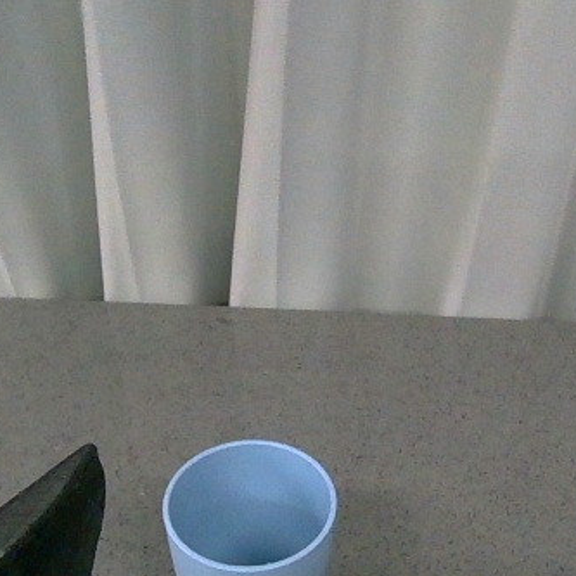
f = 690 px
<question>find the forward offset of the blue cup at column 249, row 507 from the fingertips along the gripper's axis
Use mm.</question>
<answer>189 mm</answer>
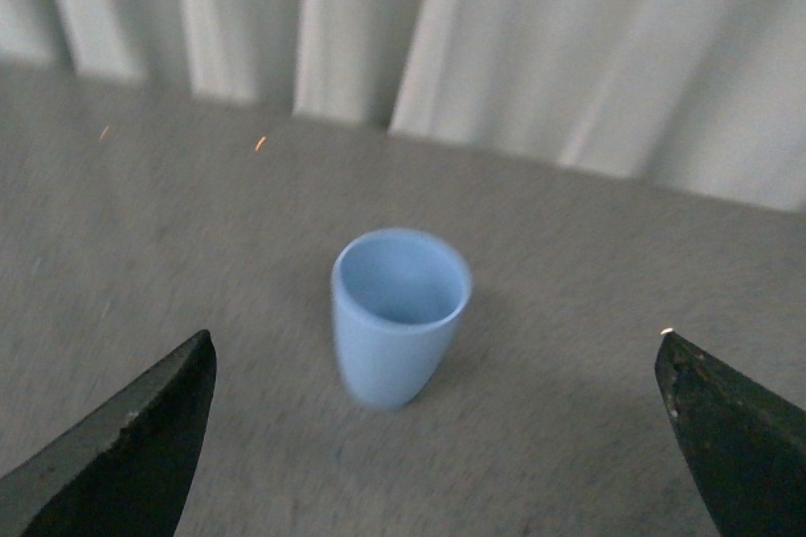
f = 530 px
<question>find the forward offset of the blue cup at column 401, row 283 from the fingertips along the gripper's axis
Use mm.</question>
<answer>215 mm</answer>
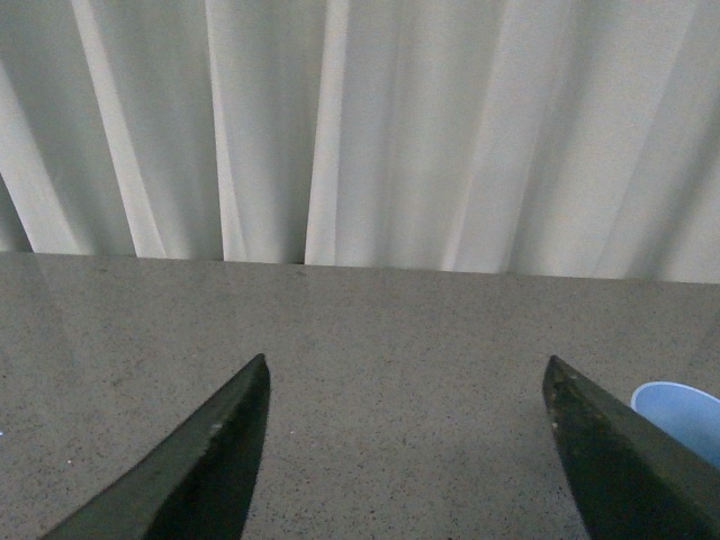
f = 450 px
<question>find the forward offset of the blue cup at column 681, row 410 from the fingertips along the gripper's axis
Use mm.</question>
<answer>154 mm</answer>
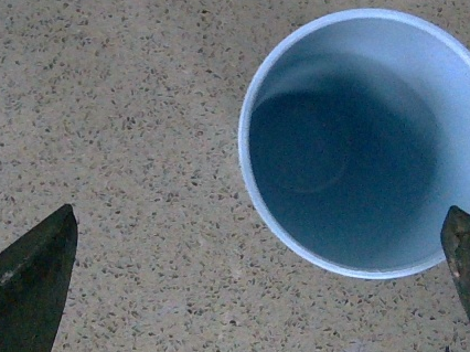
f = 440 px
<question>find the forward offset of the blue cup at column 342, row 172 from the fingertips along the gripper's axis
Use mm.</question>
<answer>106 mm</answer>
